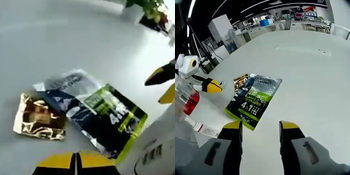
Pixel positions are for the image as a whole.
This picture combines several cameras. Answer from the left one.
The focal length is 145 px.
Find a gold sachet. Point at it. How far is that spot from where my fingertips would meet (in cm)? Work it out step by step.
Where the fingertips would meet: at (67, 145), depth ≈ 12.4 cm
Gold sachet: at (39, 116), depth ≈ 17.7 cm
Ahead = object depth − fingertip depth = 17.7 − 12.4 = 5.3 cm
Right of the fingertips ≈ -3.6 cm
Down from the fingertips ≈ -1.7 cm
Straight-line distance = √(ahead² + right² + down²) = √(5.3² + (-3.6)² + (-1.7)²) = 6.6 cm
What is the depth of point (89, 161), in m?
0.091
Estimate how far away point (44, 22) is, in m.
0.404
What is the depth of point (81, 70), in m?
0.273
